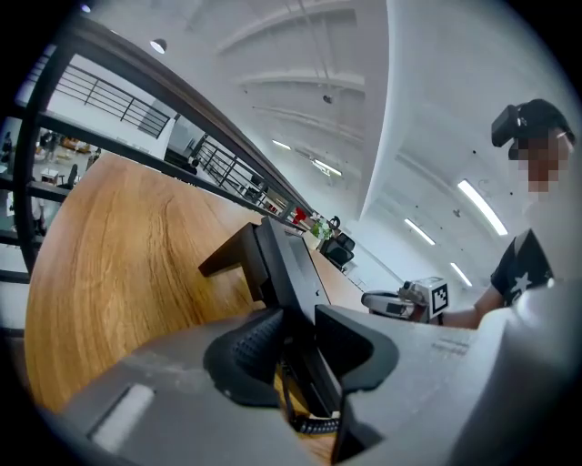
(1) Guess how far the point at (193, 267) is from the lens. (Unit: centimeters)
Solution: 14.7
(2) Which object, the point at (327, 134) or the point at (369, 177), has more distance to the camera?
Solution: point at (327, 134)
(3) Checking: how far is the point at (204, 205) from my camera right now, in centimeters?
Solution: 30.4
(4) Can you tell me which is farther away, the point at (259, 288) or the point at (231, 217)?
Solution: point at (231, 217)
